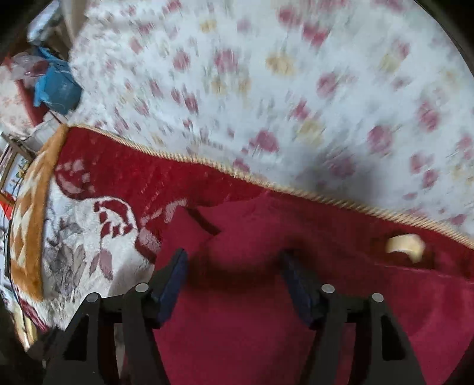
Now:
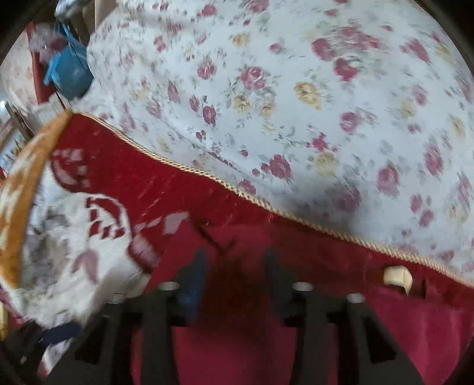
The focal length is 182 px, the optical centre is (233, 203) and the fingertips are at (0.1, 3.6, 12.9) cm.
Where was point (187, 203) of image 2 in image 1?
[186, 190]
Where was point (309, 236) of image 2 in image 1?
[306, 208]
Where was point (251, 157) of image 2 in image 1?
[237, 136]
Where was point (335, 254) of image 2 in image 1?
[336, 225]
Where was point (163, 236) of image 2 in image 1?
[165, 225]
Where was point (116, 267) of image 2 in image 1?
[127, 261]
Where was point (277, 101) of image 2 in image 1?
[252, 77]
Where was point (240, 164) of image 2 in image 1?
[229, 145]
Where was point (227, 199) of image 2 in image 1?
[223, 181]
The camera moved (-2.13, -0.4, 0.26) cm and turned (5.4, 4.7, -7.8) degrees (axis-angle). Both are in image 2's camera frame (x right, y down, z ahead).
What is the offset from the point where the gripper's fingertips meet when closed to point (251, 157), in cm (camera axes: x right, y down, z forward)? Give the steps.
Match in image 1: (237, 136)
Lens distortion: small
Corrected for the turn = (237, 136) rotated by (-5.4, -4.7, 7.8) degrees = (230, 155)
Disparity in x = 230 - 251 = -21 px
Pixels from centre = 230 - 233 = -3 px
Depth = (focal length * move right - pixels from centre * move ahead) / disparity = (182 * (-2.13) - (-3) * 0.26) / (-21) = (-387.66 - (-0.78)) / (-21) = -386.88 / (-21) = 18.4 cm
Right of the camera ~ 1.8 cm
Down from the camera ~ -4.8 cm
From the fingertips = (right, down, depth) - fingertips = (1.8, -4.8, 18.4) - (0.1, 3.6, 12.9) = (1.7, -8.4, 5.5) cm
Between the fingers? no
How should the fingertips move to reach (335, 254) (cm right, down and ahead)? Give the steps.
Match in image 1: (336, 225)
Lens distortion: too large to triangulate
Estimated depth ~ 14.8 cm
Right of the camera ~ 9.6 cm
Down from the camera ~ 4.8 cm
From the fingertips = (right, down, depth) - fingertips = (9.6, 4.8, 14.8) - (0.1, 3.6, 12.9) = (9.5, 1.2, 1.9) cm
Between the fingers? no
